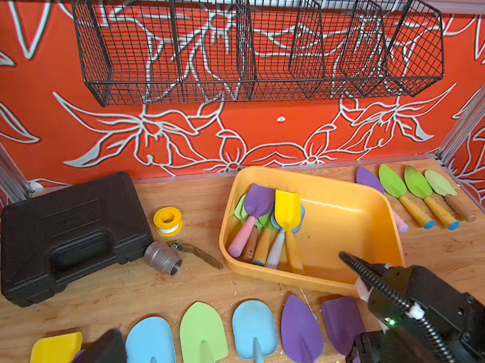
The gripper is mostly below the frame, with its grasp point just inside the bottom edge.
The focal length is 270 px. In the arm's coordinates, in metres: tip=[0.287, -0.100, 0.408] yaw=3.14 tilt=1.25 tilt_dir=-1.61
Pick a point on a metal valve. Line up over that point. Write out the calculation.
Metal valve: pixel (161, 253)
Going straight down, the gripper lands: below the picture
Offset right in the picture ≈ -0.134 m
Offset up in the picture ≈ 0.241 m
Picture right, in the arm's axes = (cos(yaw), sin(yaw)) = (cos(3.14), sin(3.14)) = (-1.000, 0.002)
Picture up, in the arm's axes = (-sin(yaw), cos(yaw)) = (-0.002, -1.000)
Move = offset right × picture right + offset up × picture up = -0.134 × (-1.000, 0.002) + 0.241 × (-0.002, -1.000) = (0.134, -0.241) m
Goal = tip + move = (0.287, -0.100) + (0.134, -0.241) = (0.421, -0.341) m
Length of the move = √(0.134² + (-0.241)²) = 0.276 m
Lined up before moving (within 0.02 m)? 0.276 ≥ 0.02, so no
